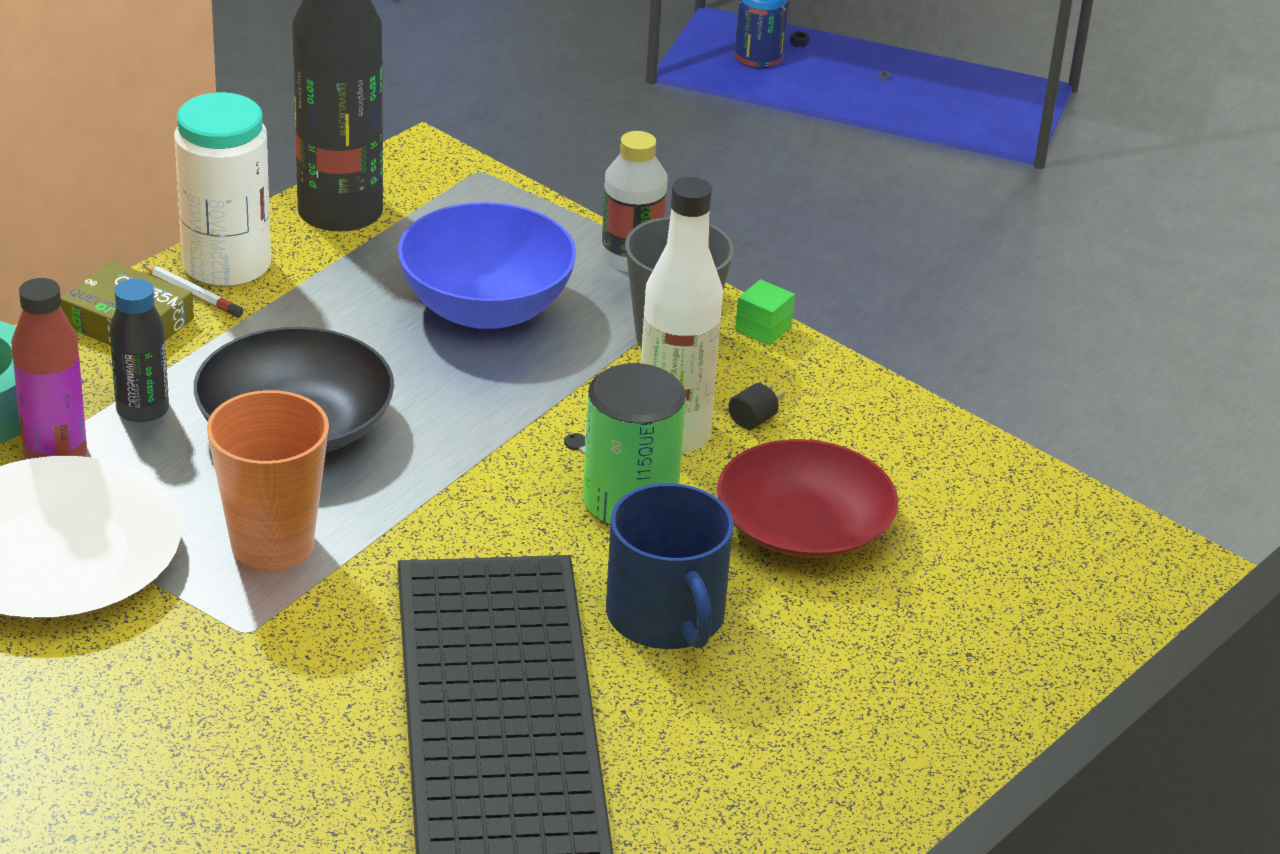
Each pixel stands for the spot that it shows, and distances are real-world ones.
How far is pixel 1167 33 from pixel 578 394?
2.326 meters

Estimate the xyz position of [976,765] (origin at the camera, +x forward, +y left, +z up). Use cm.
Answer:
(190.2, -23.5, -23.7)

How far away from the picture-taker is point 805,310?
3625 mm

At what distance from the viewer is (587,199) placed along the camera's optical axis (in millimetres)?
3816

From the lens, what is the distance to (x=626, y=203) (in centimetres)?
232.9

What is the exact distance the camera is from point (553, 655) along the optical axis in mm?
1945

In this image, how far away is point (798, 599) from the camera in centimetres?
203.4

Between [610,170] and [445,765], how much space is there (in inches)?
26.38

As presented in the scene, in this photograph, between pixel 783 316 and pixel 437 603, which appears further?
pixel 783 316

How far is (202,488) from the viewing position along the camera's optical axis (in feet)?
6.894

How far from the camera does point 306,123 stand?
2.343 metres

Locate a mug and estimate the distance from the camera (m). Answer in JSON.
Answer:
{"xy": [664, 585], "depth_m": 1.946}

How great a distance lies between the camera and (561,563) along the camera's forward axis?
2.032 metres

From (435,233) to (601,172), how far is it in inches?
61.40

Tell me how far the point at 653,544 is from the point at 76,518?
438 millimetres

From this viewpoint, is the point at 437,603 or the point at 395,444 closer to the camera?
the point at 437,603

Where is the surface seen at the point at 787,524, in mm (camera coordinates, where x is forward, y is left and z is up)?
(2098, -114, -75)
